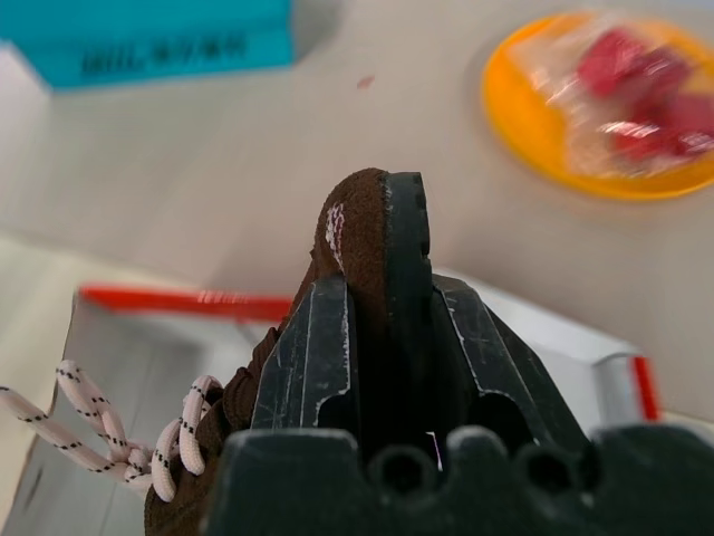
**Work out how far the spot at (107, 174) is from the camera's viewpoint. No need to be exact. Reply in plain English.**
The distance from the camera to the spot at (107, 174) is 0.33 meters.

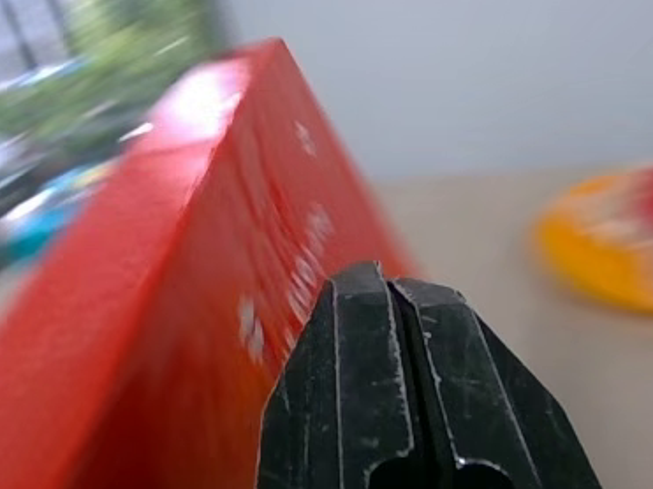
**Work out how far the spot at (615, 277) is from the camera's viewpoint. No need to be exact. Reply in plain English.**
The distance from the camera to the spot at (615, 277) is 0.41 meters.

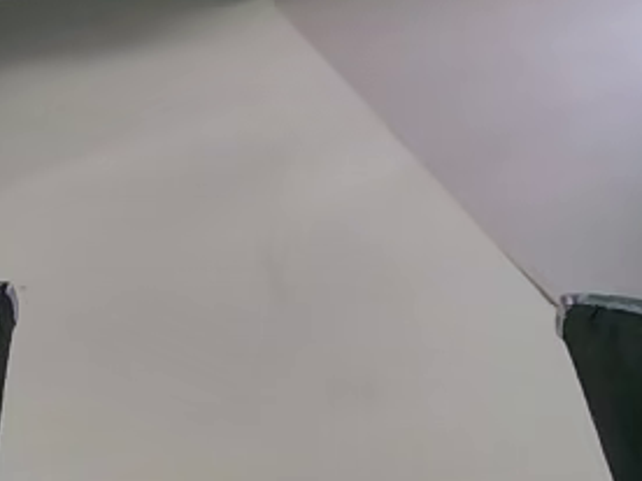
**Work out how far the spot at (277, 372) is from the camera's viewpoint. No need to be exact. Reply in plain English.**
The distance from the camera to the spot at (277, 372) is 0.26 meters.

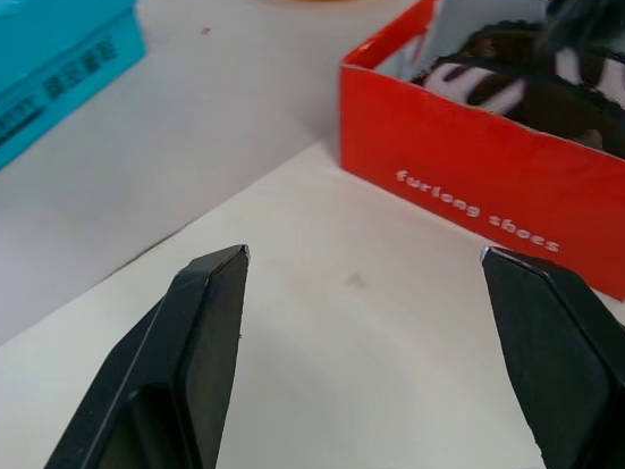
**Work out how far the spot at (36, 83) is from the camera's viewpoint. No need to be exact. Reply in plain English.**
The distance from the camera to the spot at (36, 83) is 0.34 meters.

